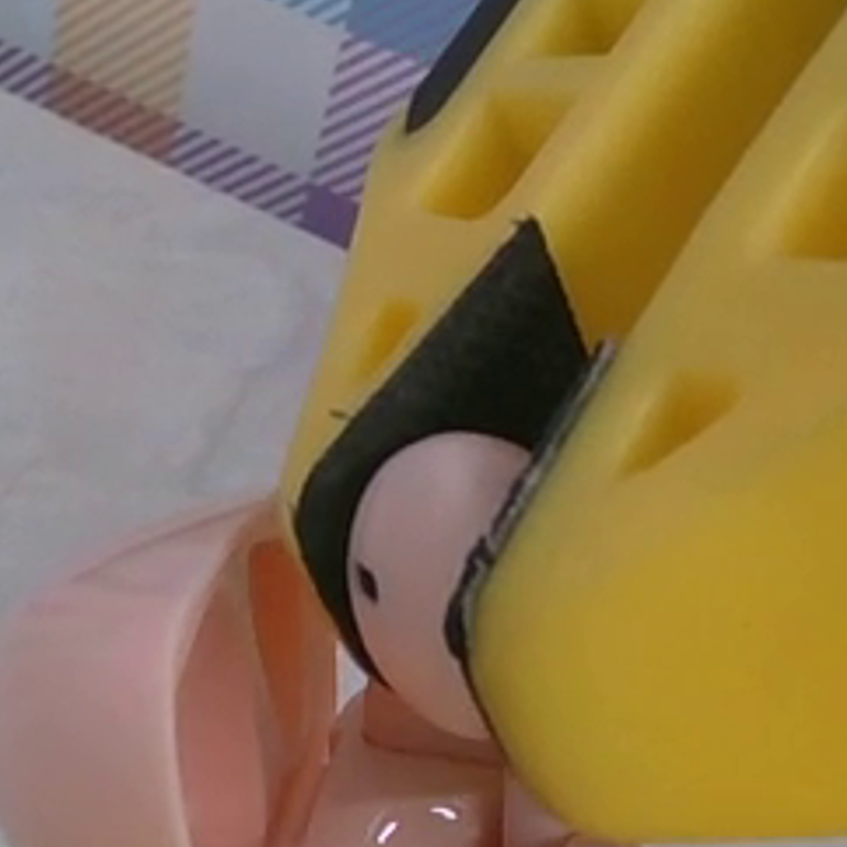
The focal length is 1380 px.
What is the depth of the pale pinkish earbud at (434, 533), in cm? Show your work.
Physical size ≈ 1.5 cm
Endpoints: (407, 702), (450, 436)
Size in pixels = √((450 − 407)² + (702 − 436)²) = 269 px
Depth = focal length × physical size / size in pixels = 1380 × 1.5 / 269 = 7.7 cm
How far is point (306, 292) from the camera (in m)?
0.655
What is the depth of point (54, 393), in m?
0.549
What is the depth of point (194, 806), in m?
0.068
